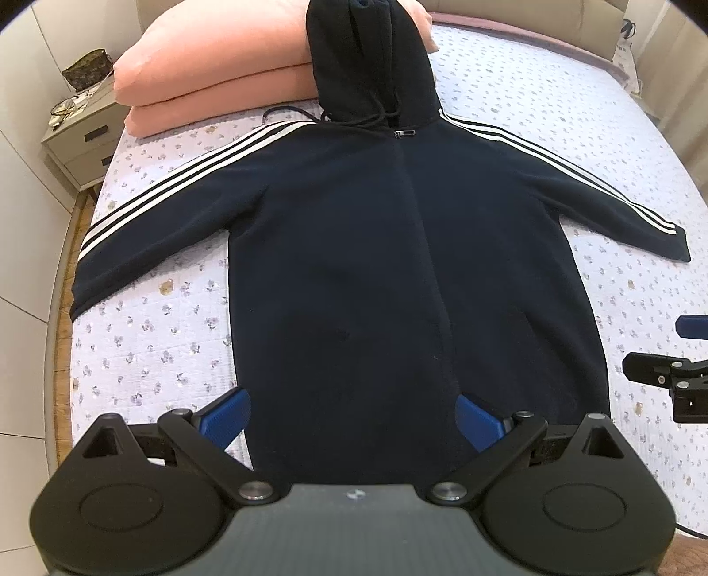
If I drew a straight line from the spot at column 449, row 96 to the spot at column 148, row 134, how long would it be in millimeters?
Answer:
631 millimeters
If I drew a straight line from the spot at column 521, row 207 to the spot at column 252, row 450, how long would it be in millimeters?
Answer:
518 millimeters
If I drew a straight line from the spot at column 613, row 211 to the spot at column 412, row 336, how long would it be in millimeters?
Answer:
499 millimeters
How far away from the viewer does the spot at column 148, row 134 sit in millimeters?
Answer:
487 millimeters
How far back from the lens is the spot at column 521, row 207 in millimeters?
Answer:
473 millimeters
Which is closer to where the photo was taken from, the spot at column 613, row 211 or the spot at column 252, row 450?
Answer:
the spot at column 252, row 450
What's the distance to the spot at column 148, row 498 from the camera position in millimeters?
Answer:
50 millimeters
what depth is the spot at column 412, row 336 at
Answer in millimeters.
Answer:
393 millimeters
